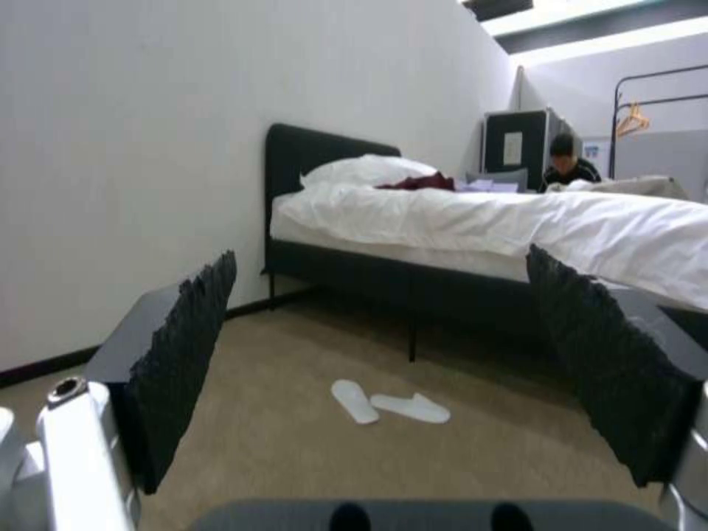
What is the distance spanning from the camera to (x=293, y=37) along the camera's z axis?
2092 millimetres

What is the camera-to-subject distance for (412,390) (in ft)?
4.302

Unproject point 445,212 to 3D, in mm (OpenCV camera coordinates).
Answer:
(344, -156, 1378)

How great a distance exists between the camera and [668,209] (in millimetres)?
1011

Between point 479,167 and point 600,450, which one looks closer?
point 600,450

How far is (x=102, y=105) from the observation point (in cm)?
139.6

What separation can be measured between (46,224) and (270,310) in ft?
3.483

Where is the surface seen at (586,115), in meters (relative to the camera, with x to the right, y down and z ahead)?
(3.254, -1.602, 5.024)

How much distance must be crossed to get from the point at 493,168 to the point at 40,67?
4.330 m

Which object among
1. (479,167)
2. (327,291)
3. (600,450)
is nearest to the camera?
(600,450)

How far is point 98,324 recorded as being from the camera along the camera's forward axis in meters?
1.446

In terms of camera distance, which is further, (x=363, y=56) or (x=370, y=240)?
(x=363, y=56)

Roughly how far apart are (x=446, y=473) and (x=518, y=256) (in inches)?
23.36

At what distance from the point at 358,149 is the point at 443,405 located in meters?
1.686

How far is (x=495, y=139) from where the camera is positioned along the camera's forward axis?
14.728 ft

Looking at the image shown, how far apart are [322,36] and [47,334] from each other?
6.090 ft

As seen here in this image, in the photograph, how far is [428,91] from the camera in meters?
3.427

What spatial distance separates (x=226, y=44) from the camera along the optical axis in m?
1.780

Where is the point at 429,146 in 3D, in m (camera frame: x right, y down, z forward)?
(0.730, -0.890, 3.528)

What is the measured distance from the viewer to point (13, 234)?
1.229 m

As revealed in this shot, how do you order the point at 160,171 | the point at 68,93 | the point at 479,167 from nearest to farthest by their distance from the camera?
the point at 68,93
the point at 160,171
the point at 479,167

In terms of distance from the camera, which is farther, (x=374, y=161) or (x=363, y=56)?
(x=363, y=56)

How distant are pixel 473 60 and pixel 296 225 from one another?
3.323 metres
